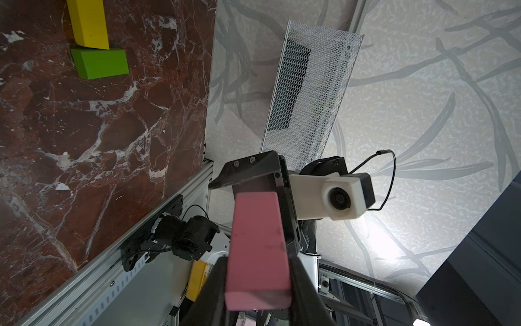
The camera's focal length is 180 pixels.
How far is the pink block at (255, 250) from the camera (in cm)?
9.0
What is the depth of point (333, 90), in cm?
53.0
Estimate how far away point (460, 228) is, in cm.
63.9
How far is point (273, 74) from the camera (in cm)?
59.0
